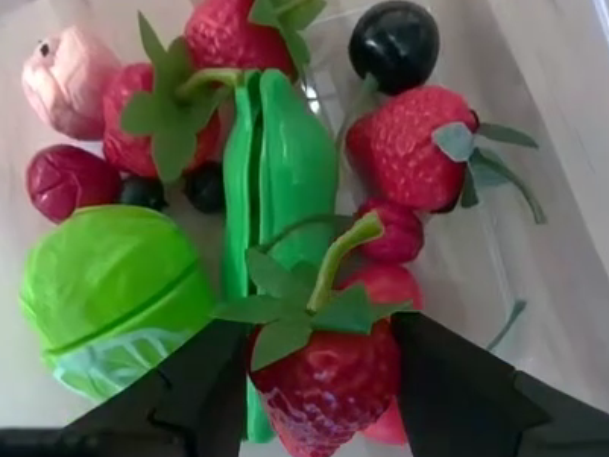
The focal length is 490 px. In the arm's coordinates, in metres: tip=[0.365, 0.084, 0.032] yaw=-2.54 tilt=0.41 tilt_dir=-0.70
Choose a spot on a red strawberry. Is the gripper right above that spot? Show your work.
Red strawberry: at (316, 387)
Going straight down, the gripper lands at: (328, 332)
Error right in the image ~ -0.001 m
Error up in the image ~ -0.007 m
Image right, in the arm's axes = (cos(yaw), sin(yaw)) = (cos(-2.54), sin(-2.54)) = (-0.824, -0.566)
Image up, in the arm's axes = (-sin(yaw), cos(yaw)) = (0.566, -0.824)
Move = error right * image right + error up * image up = -0.001 * (-0.824, -0.566) + (-0.007) * (0.566, -0.824) = (-0.003, 0.006) m
New position = tip + move = (0.365, 0.084) + (-0.003, 0.006) = (0.362, 0.090) m
Distance to move = sqrt((-0.003)**2 + 0.006**2) = 0.007 m
Lined up (within 0.02 m)? 0.007 < 0.02, so yes
